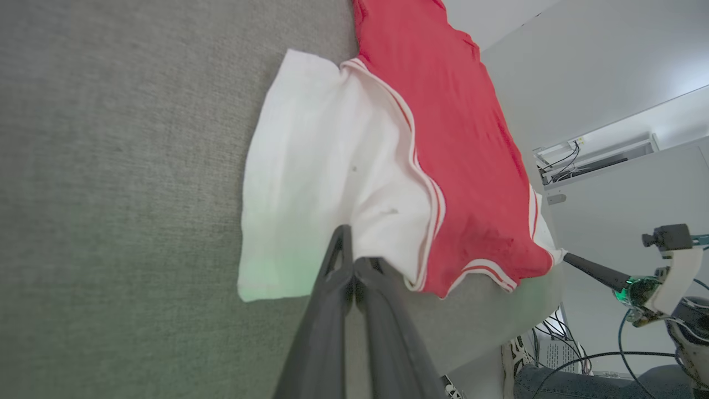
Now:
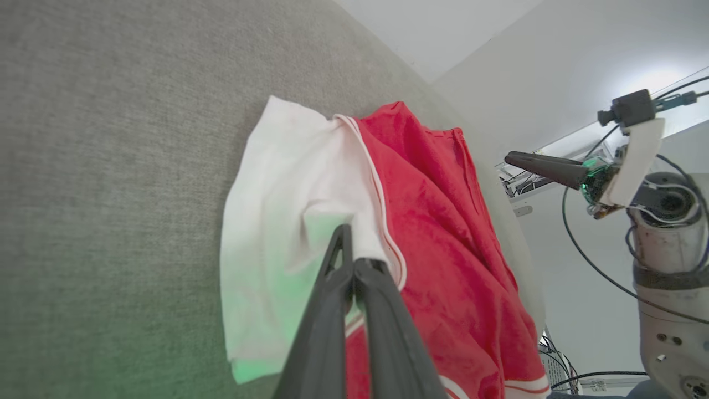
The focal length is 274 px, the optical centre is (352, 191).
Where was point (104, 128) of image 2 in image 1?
[270, 68]
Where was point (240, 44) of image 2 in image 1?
[340, 16]
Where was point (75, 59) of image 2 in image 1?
[249, 20]
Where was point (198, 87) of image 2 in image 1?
[318, 46]
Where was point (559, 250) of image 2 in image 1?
[589, 242]
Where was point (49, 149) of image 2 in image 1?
[244, 78]
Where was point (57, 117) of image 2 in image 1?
[245, 58]
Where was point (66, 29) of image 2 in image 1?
out of view
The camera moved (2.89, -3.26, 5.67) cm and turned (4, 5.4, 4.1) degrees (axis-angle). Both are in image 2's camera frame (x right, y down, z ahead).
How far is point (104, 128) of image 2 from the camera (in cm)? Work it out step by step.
Same point in image 1: (270, 68)
Lens distortion: too large to triangulate
Estimated depth ≈ 10.5 cm
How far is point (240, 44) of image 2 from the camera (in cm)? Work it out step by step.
Same point in image 1: (340, 16)
Lens distortion: small
Corrected for the turn = (340, 16) rotated by (-4, -5.4, -4.1) degrees = (303, 42)
Shift in x = 303 - 240 = 63 px
Pixels from centre = 303 - 352 = -49 px
Depth = (focal length * move right - pixels from centre * move ahead) / shift = (274 * 2.89 - (-49) * 5.67) / 63 = (791.86 - (-277.83)) / 63 = 1069.69 / 63 = 17.0 cm
